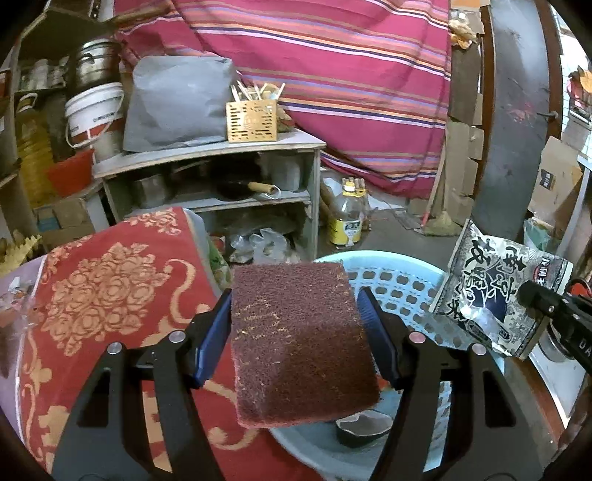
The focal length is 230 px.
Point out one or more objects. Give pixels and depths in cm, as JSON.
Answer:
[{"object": "yellow holder", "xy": [251, 118], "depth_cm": 60.3}, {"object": "oil bottle", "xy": [347, 218], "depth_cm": 102.1}, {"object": "light blue basket", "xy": [403, 285], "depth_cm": 27.0}, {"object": "red patterned cloth", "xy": [107, 296], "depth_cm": 21.1}]

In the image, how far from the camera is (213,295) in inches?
9.22

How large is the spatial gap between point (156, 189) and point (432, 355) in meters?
0.881

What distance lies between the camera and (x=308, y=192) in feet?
2.549

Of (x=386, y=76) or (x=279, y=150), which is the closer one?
(x=279, y=150)

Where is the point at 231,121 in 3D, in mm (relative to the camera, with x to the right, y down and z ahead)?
(-192, -341, 603)

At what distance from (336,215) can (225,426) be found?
973 millimetres

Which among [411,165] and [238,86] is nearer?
[238,86]

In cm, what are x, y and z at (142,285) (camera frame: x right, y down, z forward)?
(-19.1, 6.1, 23.3)

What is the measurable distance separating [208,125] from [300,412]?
0.753 meters

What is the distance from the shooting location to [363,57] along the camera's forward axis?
0.809m

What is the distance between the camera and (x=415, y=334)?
7.4cm

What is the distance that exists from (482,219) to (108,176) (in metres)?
1.964

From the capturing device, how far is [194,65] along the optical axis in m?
0.523

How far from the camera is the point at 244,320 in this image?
9.7 cm

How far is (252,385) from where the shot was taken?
7.5 centimetres

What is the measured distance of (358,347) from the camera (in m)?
0.090

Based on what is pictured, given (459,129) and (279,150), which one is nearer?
(279,150)
